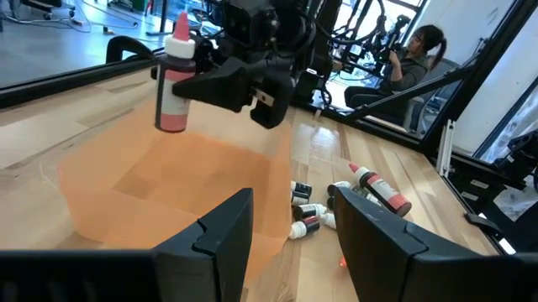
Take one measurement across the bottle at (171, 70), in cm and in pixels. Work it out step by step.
Real span ≈ 3.4 cm
Edges: (158, 69), (194, 74)
Span in the image = √((194 - 158)² + (74 - 69)²) = 36 px
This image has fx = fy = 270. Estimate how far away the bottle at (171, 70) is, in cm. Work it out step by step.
Distance from the camera = focal length × real span / span in the image = 270 × 3.4 / 36 = 25.5 cm
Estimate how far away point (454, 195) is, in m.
0.563
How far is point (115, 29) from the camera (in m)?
3.429
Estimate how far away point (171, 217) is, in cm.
20.4
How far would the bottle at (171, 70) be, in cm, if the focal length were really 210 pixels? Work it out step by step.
Distance from the camera = focal length × real span / span in the image = 210 × 3.4 / 36 = 19.8 cm
